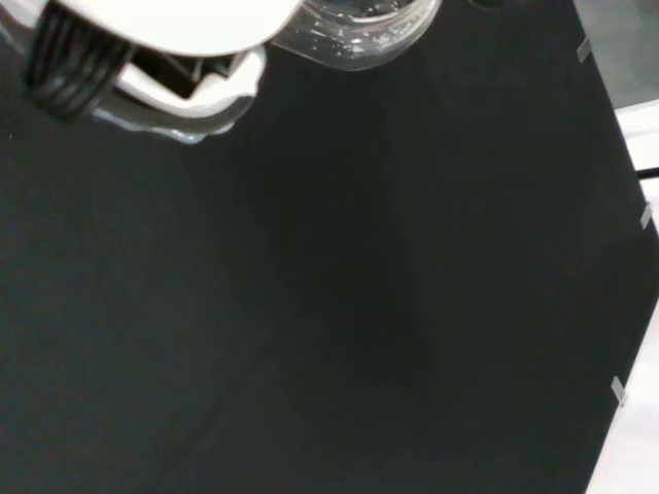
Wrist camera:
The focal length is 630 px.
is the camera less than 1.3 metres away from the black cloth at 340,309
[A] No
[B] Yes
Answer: [B]
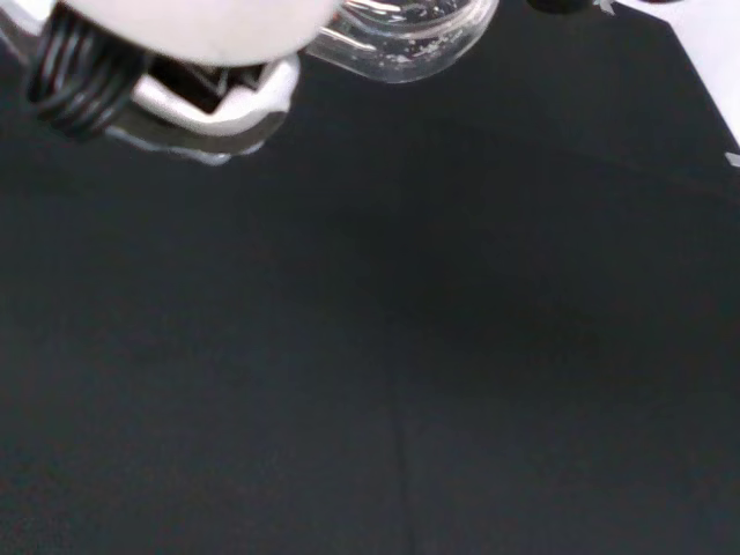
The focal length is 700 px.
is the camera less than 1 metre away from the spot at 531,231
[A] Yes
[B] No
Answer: [A]
